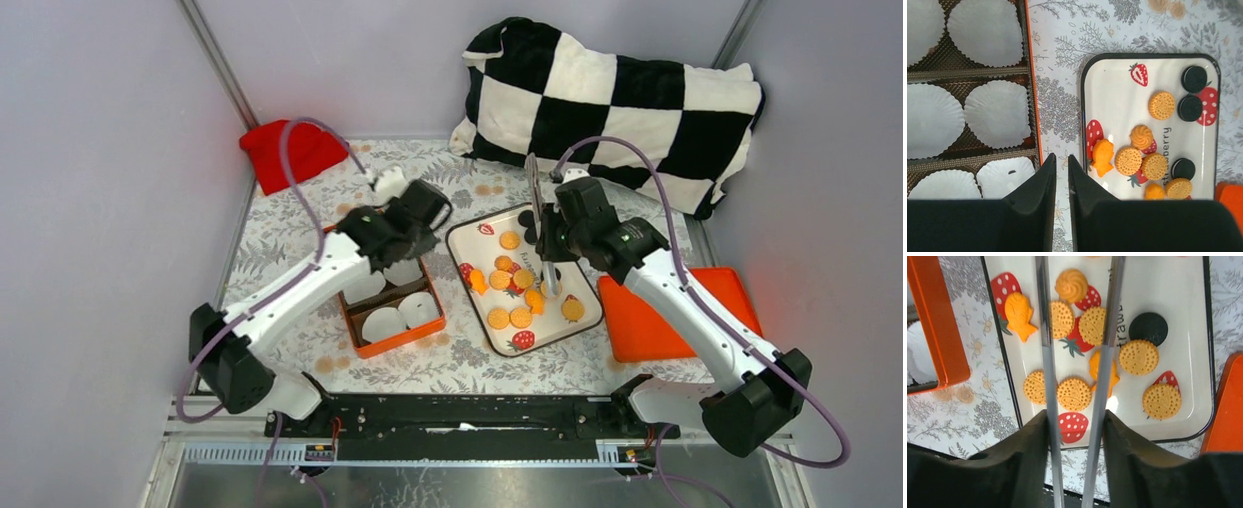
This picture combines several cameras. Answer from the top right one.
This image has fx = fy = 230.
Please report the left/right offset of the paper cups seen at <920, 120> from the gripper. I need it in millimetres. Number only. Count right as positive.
-185
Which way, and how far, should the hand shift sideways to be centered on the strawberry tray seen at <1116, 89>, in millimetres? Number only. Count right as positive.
82
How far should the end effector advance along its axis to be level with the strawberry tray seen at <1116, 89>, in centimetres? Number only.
20.4
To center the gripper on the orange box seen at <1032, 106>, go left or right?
left
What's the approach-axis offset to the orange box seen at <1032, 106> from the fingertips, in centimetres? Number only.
12.9
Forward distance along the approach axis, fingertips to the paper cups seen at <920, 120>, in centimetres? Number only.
11.2
